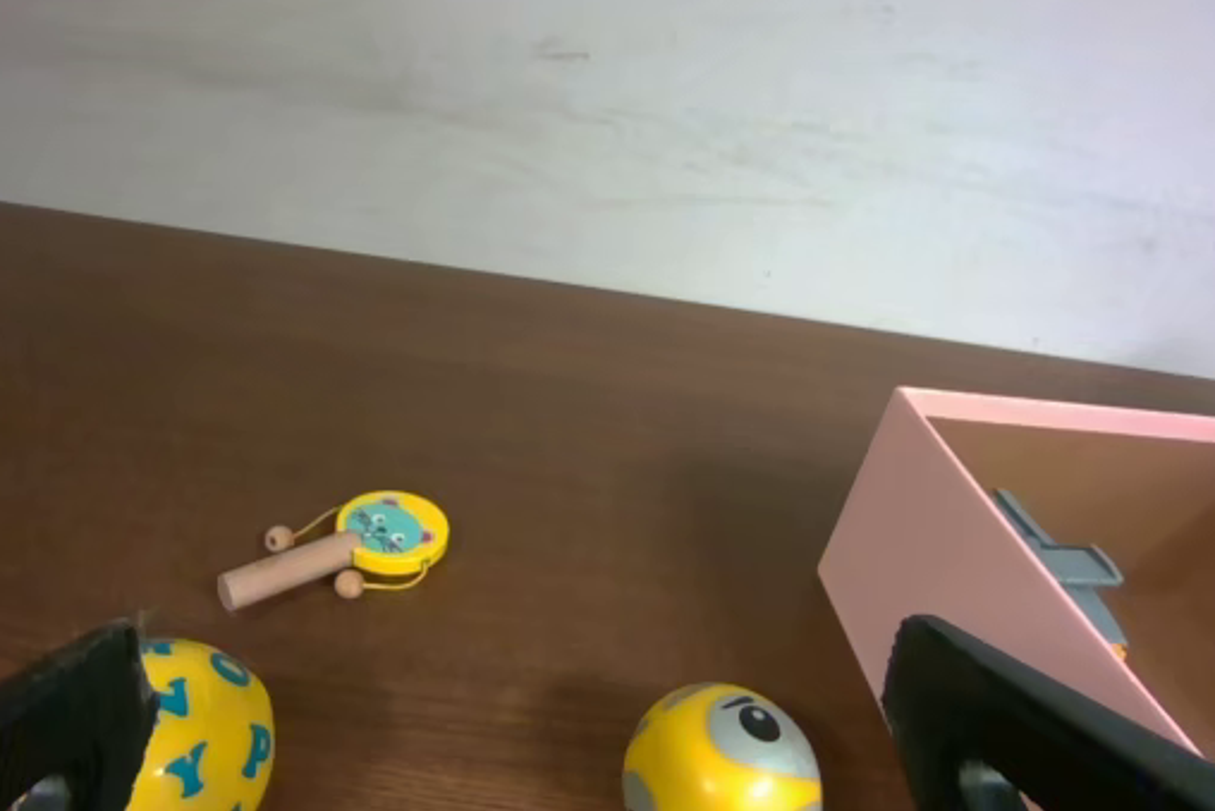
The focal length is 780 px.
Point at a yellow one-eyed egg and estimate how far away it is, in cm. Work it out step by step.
Pixel: (718, 757)
Edges: (627, 749), (811, 749)
Span in pixels = 811 − 627 = 184 px
True span ≈ 5.3 cm
Distance from the camera = focal length × true span ÷ span in pixels = 780 × 5.3 ÷ 184 = 22.5 cm
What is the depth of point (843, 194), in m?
0.572
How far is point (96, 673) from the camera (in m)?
0.084
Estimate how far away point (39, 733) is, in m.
0.074
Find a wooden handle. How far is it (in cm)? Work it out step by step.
Pixel: (281, 572)
Edges: (221, 594), (356, 545)
Span in pixels = √((356 − 221)² + (594 − 545)²) = 144 px
True span ≈ 5.6 cm
Distance from the camera = focal length × true span ÷ span in pixels = 780 × 5.6 ÷ 144 = 30.3 cm
